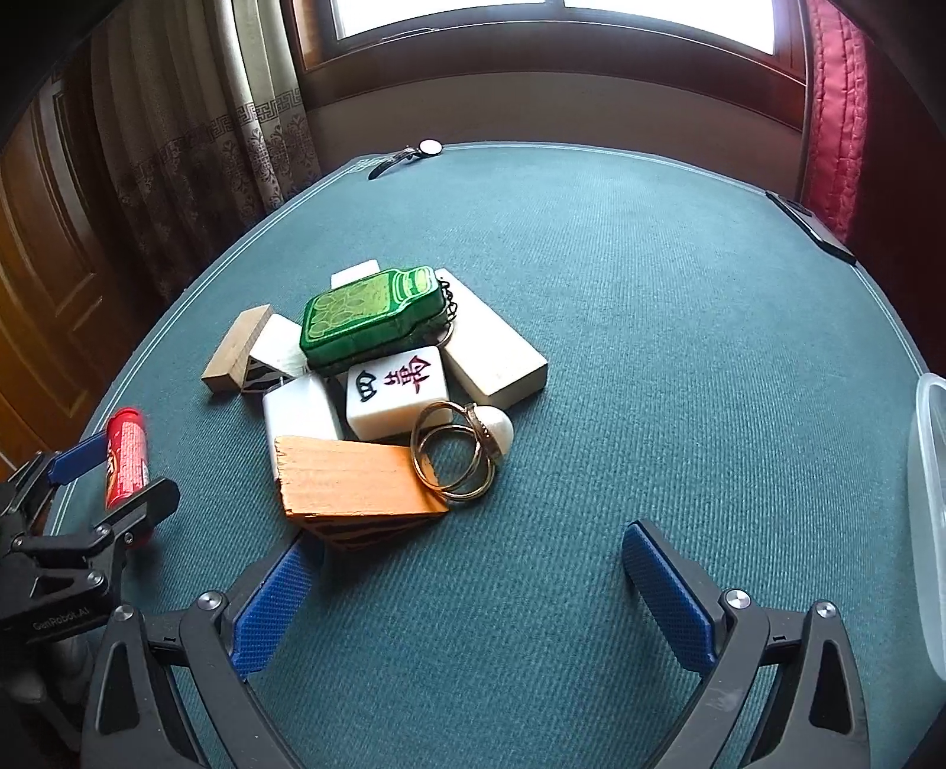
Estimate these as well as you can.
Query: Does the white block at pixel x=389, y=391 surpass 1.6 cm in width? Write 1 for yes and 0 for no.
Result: 1
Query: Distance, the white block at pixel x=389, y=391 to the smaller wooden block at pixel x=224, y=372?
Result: About 11.1 cm.
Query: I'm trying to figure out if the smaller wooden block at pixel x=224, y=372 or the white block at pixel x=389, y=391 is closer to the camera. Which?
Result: The nearer one is the white block.
